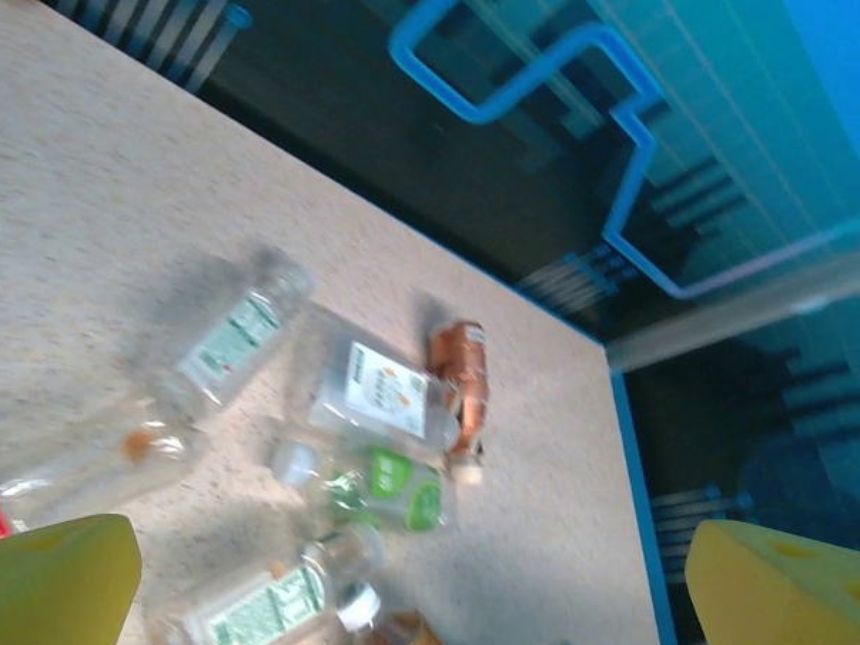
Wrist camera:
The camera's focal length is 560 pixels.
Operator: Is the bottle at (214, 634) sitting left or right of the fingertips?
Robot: Left.
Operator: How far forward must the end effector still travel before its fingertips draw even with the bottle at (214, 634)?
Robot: 0.128 meters.
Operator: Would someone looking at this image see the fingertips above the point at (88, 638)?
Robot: Yes.
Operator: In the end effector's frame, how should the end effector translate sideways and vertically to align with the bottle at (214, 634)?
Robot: Left: 0.108 meters, down: 0.209 meters.
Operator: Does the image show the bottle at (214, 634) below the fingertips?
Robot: Yes.
